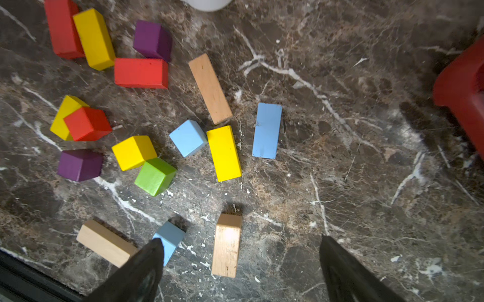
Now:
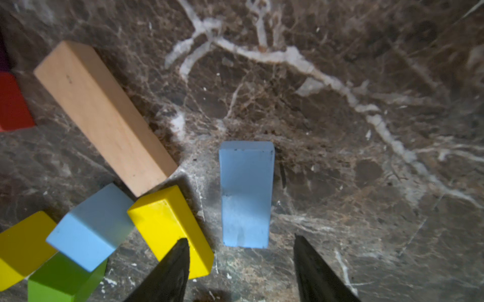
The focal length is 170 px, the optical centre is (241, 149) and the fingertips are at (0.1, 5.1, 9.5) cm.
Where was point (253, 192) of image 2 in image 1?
[270, 126]
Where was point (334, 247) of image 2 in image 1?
[309, 172]
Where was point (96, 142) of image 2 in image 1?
[204, 94]
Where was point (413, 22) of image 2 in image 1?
[336, 65]
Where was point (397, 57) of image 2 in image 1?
[332, 77]
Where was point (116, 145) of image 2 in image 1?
[212, 96]
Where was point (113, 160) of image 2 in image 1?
[208, 104]
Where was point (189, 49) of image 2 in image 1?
[250, 64]
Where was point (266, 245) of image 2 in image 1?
[273, 166]
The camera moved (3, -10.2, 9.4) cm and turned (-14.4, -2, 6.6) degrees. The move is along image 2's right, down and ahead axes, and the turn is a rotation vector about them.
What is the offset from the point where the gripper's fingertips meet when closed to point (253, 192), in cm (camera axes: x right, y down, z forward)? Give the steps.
Match in image 1: (270, 126)
Lens distortion: small
Corrected for the turn = (270, 126) rotated by (14.4, 2, -6.6) degrees = (273, 76)
Shift in y = 76 - 192 = -116 px
Pixels from centre = 76 - 149 = -73 px
Depth = (focal length * move down - pixels from centre * move ahead) / shift = (170 * (-10.2) - (-73) * 9.4) / (-116) = (-1734 - (-686.2)) / (-116) = -1047.8 / (-116) = 9.0 cm
Right of the camera ≈ 0.7 cm
Down from the camera ≈ 2.1 cm
From the fingertips = (right, down, depth) - fingertips = (0.7, 2.1, 9.0) - (0.1, 5.1, 9.5) = (0.6, -3.0, -0.5) cm
Between the fingers? no
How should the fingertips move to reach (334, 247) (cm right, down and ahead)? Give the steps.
Match in image 1: (309, 172)
Lens distortion: small
Corrected for the turn = (309, 172) rotated by (14.4, 2, -6.6) degrees = (316, 121)
Shift in y = 121 - 247 = -126 px
Pixels from centre = 121 - 149 = -28 px
Depth = (focal length * move down - pixels from centre * move ahead) / shift = (170 * (-10.2) - (-28) * 9.4) / (-126) = (-1734 - (-263.2)) / (-126) = -1470.8 / (-126) = 11.7 cm
Right of the camera ≈ 6.4 cm
Down from the camera ≈ 6.3 cm
From the fingertips = (right, down, depth) - fingertips = (6.4, 6.3, 11.7) - (0.1, 5.1, 9.5) = (6.3, 1.2, 2.2) cm
Between the fingers? no
